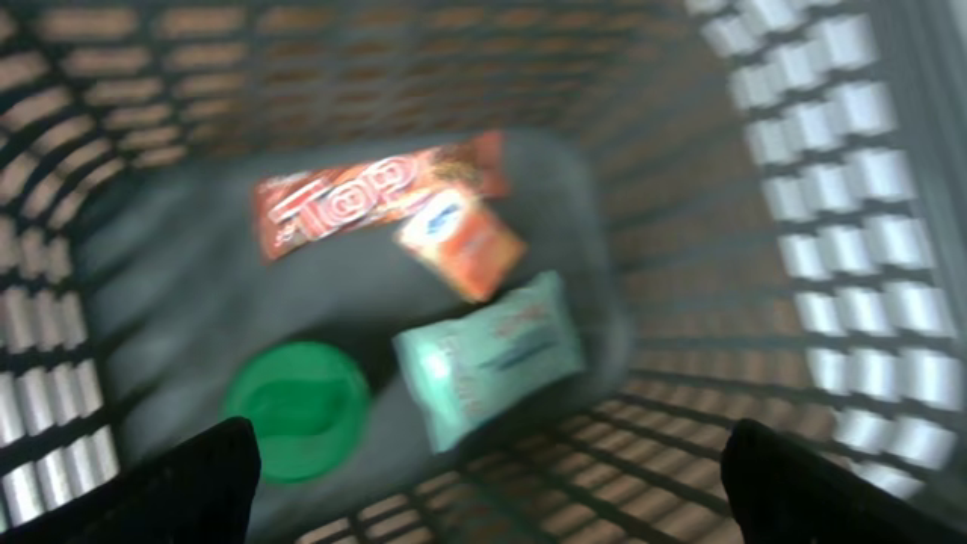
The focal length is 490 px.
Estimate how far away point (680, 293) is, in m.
0.361
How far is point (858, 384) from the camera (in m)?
0.264
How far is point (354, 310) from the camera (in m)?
0.328
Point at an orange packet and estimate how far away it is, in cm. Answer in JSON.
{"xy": [460, 241], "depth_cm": 33.1}
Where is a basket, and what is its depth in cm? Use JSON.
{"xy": [846, 197], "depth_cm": 25.7}
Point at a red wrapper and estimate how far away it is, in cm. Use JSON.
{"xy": [370, 197], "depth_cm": 32.3}
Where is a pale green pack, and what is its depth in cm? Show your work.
Location: (491, 355)
Edges: (474, 312), (514, 406)
Apparent size = sqrt((514 - 474)^2 + (406 - 312)^2) = 102 px
Physical size ≈ 7.1 cm
Distance from the camera = focal length * physical size / apparent size = 490 * 7.1 / 102 = 34.1 cm
